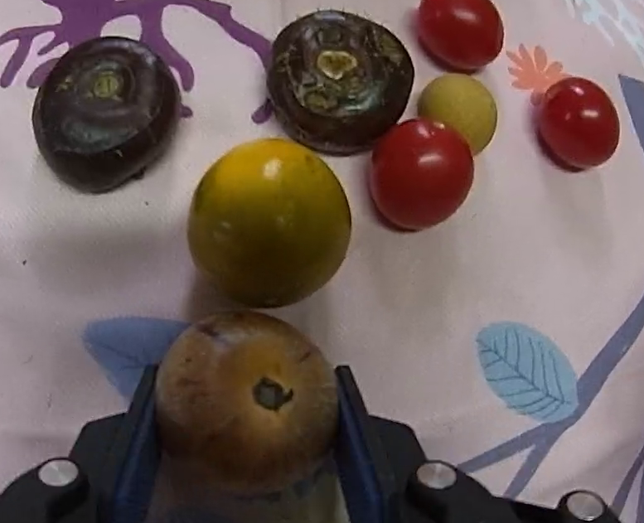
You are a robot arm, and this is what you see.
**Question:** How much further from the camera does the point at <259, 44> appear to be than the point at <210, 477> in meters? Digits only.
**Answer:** 0.054

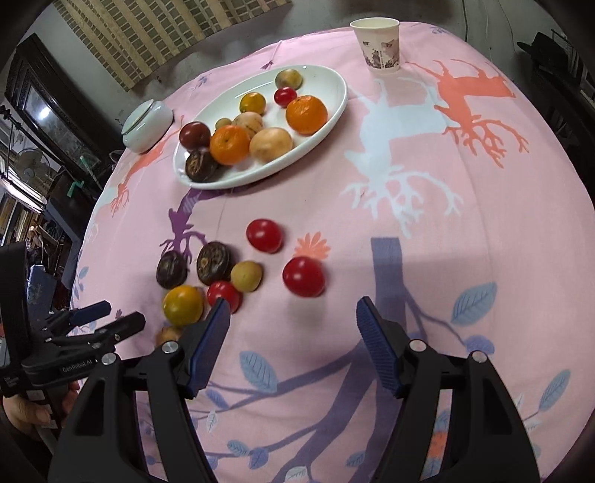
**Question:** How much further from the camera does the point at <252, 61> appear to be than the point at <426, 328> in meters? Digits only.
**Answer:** 0.275

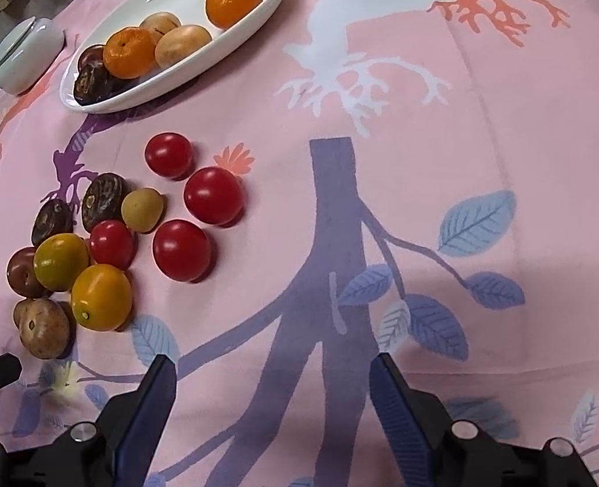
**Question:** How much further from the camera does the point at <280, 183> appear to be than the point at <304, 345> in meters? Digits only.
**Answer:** 0.036

